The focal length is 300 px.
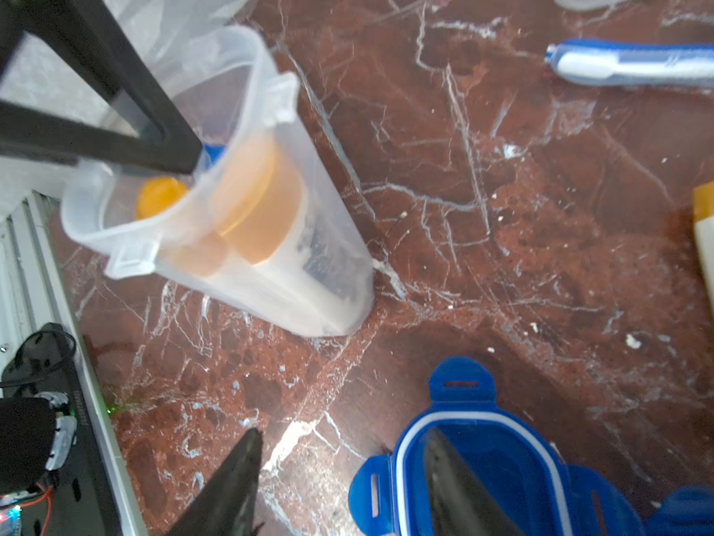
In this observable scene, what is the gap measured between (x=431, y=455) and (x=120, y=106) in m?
0.157

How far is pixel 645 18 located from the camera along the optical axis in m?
0.212

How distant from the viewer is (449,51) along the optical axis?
25.1cm

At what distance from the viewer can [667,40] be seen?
20.3 centimetres

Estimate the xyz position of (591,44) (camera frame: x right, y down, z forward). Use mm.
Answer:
(148, -132, 201)

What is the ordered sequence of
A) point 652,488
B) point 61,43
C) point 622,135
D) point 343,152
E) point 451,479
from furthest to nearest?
1. point 343,152
2. point 622,135
3. point 652,488
4. point 61,43
5. point 451,479

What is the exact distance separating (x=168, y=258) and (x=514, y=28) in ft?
0.944

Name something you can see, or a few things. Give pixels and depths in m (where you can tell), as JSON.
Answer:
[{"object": "clear cup", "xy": [246, 210]}, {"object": "blue lid", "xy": [500, 464], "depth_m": 0.156}]

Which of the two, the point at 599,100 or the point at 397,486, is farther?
the point at 599,100

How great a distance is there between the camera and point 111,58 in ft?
0.312

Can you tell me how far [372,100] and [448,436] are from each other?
0.784ft

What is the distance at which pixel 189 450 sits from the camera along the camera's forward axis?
204mm

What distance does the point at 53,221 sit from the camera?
13.49 inches

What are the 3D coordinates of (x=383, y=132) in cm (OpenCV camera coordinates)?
(2.0, -10.1, 24.4)

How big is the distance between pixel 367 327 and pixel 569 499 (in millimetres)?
122

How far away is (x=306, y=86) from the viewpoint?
28.7 centimetres

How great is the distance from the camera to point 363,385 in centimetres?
18.6

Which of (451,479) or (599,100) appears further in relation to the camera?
(599,100)
